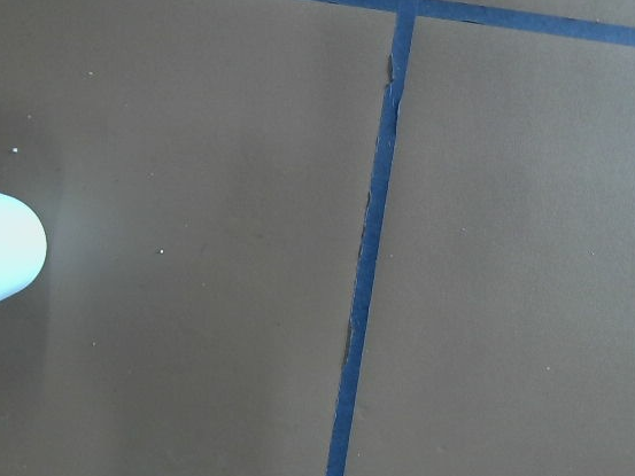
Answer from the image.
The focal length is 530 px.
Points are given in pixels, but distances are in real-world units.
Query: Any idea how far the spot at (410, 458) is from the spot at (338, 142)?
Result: About 0.184 metres.
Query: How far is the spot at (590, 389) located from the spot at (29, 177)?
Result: About 0.339 metres.
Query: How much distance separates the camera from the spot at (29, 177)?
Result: About 0.301 metres.
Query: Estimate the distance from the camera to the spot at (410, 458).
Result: About 0.303 metres.
